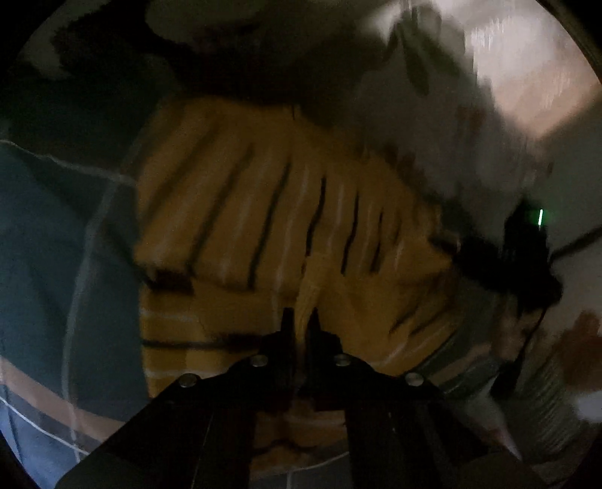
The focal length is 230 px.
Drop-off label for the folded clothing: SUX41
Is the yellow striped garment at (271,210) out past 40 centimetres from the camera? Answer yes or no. no
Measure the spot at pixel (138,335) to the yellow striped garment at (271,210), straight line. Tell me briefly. Roughly 13.6 centimetres.
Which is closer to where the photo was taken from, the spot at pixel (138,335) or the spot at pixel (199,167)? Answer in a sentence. It looks like the spot at pixel (138,335) is nearer.
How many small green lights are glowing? Just one
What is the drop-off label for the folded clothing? The drop-off label for the folded clothing is SUX41.
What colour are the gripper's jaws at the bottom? Black
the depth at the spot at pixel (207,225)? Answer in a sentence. Its depth is about 14.6 centimetres.
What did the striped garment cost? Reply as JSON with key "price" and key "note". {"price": null, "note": "can't tell from the photo"}
